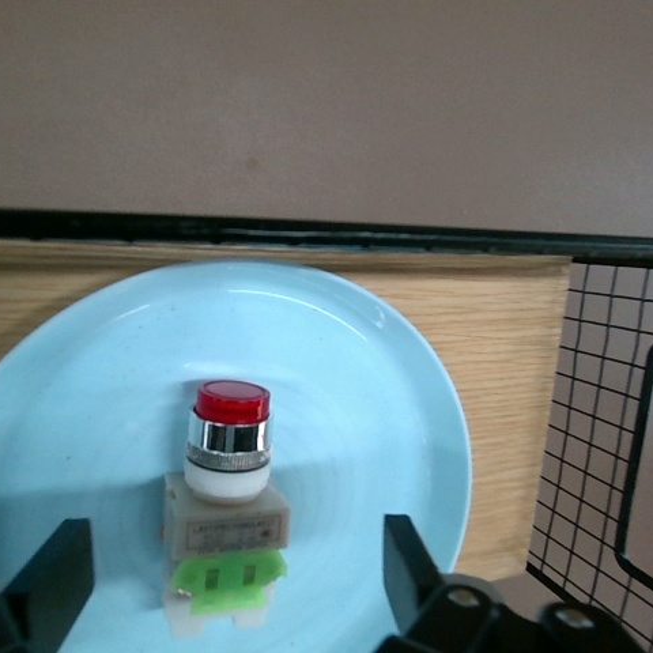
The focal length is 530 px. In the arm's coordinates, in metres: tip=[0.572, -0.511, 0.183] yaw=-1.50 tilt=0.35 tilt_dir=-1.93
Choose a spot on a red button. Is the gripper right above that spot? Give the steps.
Red button: at (230, 510)
Going straight down, the gripper lands at: (240, 531)
Error right in the picture ≈ -0.002 m
Error up in the picture ≈ 0.007 m
Picture right, in the arm's axes = (cos(yaw), sin(yaw)) = (cos(-1.50), sin(-1.50)) = (0.071, -0.997)
Picture up, in the arm's axes = (-sin(yaw), cos(yaw)) = (0.997, 0.071)
Move = error right · picture right + error up · picture up = -0.002 · (0.071, -0.997) + 0.007 · (0.997, 0.071) = (0.007, 0.002) m
Target = tip + move = (0.572, -0.511) + (0.007, 0.002) = (0.579, -0.509) m
Distance to move = √(0.007² + 0.002²) = 0.007 m
Lined up (within 0.02 m)? 0.007 < 0.02, so yes
